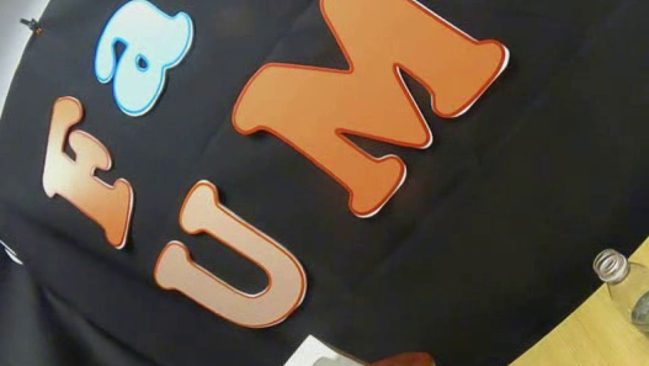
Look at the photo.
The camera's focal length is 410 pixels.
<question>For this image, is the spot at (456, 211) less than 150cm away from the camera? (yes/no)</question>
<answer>yes</answer>
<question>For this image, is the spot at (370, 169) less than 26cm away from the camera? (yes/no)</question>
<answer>no</answer>
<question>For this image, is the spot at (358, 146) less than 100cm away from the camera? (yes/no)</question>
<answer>yes</answer>
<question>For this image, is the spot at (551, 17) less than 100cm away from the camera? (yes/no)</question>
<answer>yes</answer>
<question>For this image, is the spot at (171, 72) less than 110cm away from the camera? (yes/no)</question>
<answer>yes</answer>
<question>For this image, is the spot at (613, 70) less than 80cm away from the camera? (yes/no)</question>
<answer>yes</answer>
